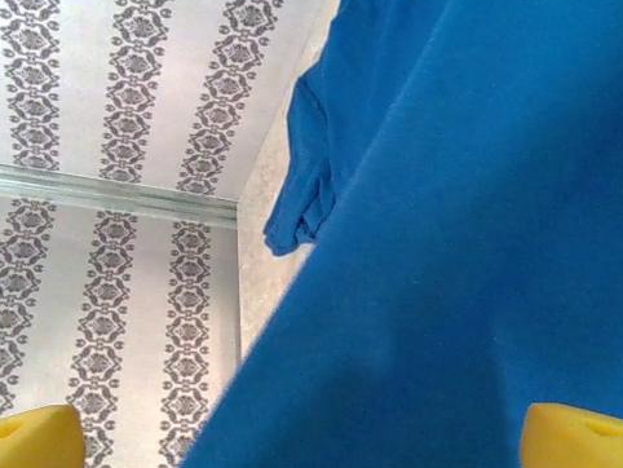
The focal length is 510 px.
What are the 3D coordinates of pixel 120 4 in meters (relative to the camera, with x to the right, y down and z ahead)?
(-0.241, -0.291, 0.636)

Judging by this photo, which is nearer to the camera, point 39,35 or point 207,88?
point 39,35

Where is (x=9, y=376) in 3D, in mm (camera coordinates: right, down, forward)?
(-421, 199, 692)

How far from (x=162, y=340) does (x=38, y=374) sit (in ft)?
0.59

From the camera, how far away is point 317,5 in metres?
0.66

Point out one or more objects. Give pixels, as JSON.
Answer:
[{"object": "blue cloth", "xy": [467, 246]}]

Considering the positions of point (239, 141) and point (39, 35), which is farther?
point (239, 141)

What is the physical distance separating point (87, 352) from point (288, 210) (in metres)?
0.42

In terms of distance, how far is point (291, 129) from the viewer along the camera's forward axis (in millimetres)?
577

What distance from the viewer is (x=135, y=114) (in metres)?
0.78

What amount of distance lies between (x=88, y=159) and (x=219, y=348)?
1.263ft

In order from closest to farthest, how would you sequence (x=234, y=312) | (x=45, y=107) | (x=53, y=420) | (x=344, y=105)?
1. (x=53, y=420)
2. (x=344, y=105)
3. (x=45, y=107)
4. (x=234, y=312)

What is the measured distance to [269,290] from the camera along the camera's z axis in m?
0.67

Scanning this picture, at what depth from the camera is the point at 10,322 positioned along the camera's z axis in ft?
2.40

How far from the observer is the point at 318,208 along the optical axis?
507mm

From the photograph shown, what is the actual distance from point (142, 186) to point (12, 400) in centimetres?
40.4

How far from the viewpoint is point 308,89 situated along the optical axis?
54.4 centimetres

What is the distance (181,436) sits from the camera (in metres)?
0.74
